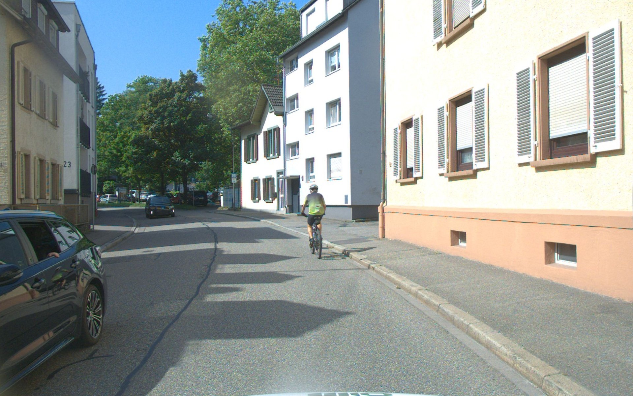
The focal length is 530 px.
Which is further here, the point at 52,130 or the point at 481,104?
the point at 52,130

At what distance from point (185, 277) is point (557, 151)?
22.6ft

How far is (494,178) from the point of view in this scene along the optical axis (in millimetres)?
9885

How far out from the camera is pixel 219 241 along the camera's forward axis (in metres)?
18.0

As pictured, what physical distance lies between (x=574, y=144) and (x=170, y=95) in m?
52.0

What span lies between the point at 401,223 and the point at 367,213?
13.2 m

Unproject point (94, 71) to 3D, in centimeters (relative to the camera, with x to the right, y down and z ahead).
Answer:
(-1613, -838, 3785)

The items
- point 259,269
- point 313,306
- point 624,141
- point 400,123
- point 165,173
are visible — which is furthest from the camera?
point 165,173

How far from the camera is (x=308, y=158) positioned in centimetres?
3285

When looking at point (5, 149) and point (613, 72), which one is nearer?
point (613, 72)

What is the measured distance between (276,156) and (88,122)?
1235 cm

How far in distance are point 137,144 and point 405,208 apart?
4874 cm

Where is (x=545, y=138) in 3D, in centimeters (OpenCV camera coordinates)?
(341, -81, 810)

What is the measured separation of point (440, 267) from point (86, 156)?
97.1 ft

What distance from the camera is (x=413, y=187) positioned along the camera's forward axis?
47.1 ft

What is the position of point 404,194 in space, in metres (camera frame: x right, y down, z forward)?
(2.35, -0.02, 15.07)

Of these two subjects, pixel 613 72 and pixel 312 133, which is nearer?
pixel 613 72

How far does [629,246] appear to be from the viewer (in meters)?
6.40

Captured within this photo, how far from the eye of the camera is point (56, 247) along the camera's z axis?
5.55 metres

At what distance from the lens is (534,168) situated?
8578 millimetres

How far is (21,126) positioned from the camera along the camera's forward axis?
17.5 meters

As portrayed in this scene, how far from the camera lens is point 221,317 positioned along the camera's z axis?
6.83 metres

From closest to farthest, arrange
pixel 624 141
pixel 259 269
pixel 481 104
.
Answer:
pixel 624 141 → pixel 481 104 → pixel 259 269
